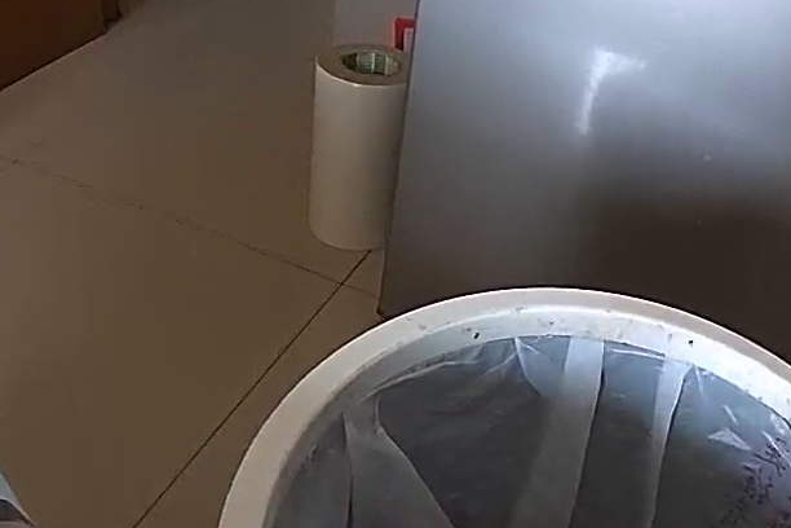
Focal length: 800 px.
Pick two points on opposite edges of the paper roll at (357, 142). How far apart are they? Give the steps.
Physical size ≈ 26.6 cm
Endpoints: (353, 249), (361, 44)
Size in pixels = √((361 − 353)² + (249 − 44)²) = 205 px
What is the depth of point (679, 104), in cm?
55.8
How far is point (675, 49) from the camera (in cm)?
53.0
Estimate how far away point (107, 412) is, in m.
0.837
